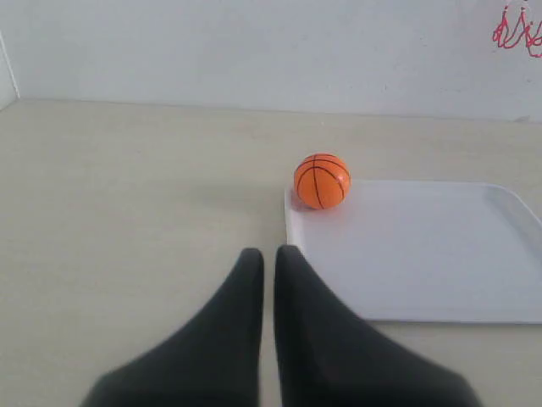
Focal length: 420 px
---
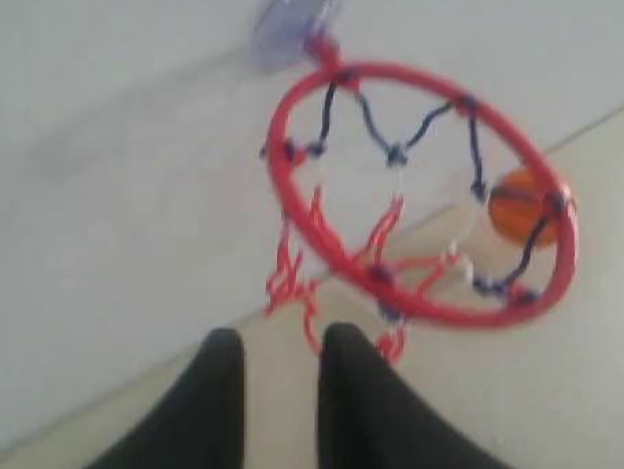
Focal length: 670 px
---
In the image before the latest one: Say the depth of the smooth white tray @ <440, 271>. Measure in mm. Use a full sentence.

From where the picture was taken, the smooth white tray @ <440, 271> is about 381 mm away.

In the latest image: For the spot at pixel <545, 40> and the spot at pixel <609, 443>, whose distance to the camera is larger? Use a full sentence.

From the camera's viewpoint, the farther of the spot at pixel <545, 40> and the spot at pixel <609, 443> is the spot at pixel <609, 443>.

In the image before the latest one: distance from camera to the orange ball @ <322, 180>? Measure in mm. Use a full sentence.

The orange ball @ <322, 180> appears at a camera distance of 420 mm.

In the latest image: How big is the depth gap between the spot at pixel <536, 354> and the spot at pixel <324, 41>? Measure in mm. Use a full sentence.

Seen from the camera, the spot at pixel <536, 354> lies further off than the spot at pixel <324, 41> by about 228 mm.

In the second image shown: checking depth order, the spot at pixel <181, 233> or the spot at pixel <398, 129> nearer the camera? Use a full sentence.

Depth-wise, of the spot at pixel <181, 233> and the spot at pixel <398, 129>, the nearer is the spot at pixel <181, 233>.

